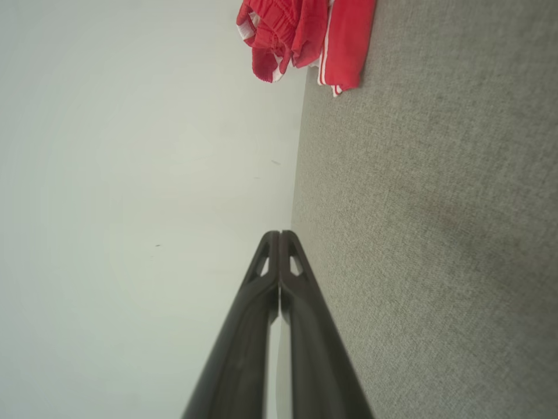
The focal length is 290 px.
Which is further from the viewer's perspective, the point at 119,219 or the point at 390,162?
the point at 119,219

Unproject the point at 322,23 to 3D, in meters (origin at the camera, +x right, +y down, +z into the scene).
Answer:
(0.030, -0.129, 0.194)

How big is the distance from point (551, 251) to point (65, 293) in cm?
79.3

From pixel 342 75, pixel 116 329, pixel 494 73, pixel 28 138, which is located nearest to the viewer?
pixel 494 73

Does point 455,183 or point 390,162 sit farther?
point 390,162

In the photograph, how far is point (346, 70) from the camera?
0.636 ft

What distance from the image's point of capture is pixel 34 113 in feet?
1.509

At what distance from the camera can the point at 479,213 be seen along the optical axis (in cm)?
11.2

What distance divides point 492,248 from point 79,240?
2.189 ft

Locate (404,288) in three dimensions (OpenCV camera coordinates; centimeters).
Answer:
(6.9, 4.4, 15.6)

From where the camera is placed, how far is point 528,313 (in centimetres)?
9.4

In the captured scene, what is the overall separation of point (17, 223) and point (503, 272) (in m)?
0.732

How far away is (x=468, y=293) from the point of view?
117 mm

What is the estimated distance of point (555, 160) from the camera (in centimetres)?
8.6

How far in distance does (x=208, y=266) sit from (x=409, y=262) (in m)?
0.546

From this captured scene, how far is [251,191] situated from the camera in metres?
0.567

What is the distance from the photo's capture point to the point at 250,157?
0.535m

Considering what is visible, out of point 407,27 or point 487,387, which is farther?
point 407,27

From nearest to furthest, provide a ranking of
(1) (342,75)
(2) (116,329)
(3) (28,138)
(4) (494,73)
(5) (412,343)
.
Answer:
1. (4) (494,73)
2. (5) (412,343)
3. (1) (342,75)
4. (3) (28,138)
5. (2) (116,329)

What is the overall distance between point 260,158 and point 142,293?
0.409m

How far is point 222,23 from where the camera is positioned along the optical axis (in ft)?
1.399

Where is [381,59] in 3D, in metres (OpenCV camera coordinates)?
(0.066, -0.097, 0.180)

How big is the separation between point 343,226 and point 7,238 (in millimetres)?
671
